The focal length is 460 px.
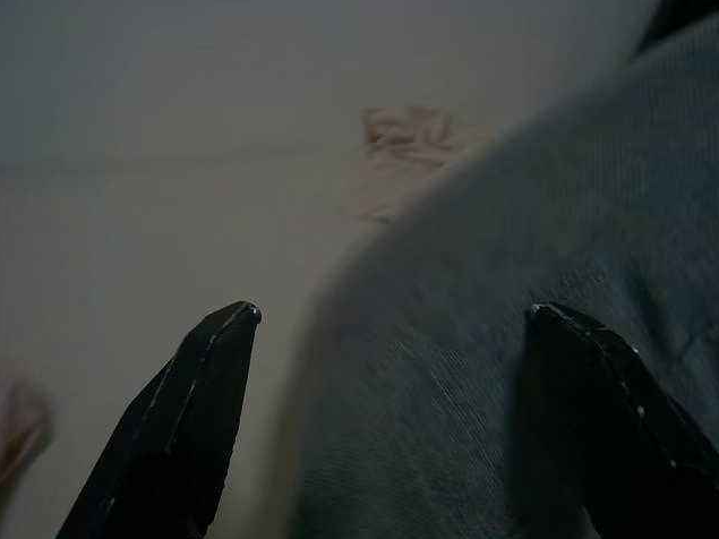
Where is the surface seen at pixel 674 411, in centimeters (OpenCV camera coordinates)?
(4.9, 2.2, 7.1)

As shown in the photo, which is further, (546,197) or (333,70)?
(333,70)

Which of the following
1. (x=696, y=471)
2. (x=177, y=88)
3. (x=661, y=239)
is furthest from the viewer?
(x=177, y=88)

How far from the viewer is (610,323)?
0.360 ft

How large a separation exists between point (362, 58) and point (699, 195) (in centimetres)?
89.1

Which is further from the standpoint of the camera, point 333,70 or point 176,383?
point 333,70

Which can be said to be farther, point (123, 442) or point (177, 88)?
point (177, 88)

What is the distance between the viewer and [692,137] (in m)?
0.113

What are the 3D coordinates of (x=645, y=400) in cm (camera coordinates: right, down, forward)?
(4.6, 2.1, 7.3)

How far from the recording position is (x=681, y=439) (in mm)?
67

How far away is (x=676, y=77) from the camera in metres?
0.119

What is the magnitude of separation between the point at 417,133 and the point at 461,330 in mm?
904

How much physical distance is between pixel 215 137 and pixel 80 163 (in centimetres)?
25.1

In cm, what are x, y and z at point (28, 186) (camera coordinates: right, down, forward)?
(-60.8, -15.3, 85.0)

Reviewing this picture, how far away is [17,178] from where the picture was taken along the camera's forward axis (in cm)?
84.8

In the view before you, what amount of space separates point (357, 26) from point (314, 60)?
0.102 m

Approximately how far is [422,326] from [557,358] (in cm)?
3.5

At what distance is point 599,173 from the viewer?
11.9 cm

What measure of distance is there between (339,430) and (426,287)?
45mm

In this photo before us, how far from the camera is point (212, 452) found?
0.265 ft

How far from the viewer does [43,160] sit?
84.9 cm

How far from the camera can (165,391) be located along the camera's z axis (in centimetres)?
7.7

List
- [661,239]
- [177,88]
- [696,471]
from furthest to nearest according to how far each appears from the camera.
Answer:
[177,88] > [661,239] > [696,471]
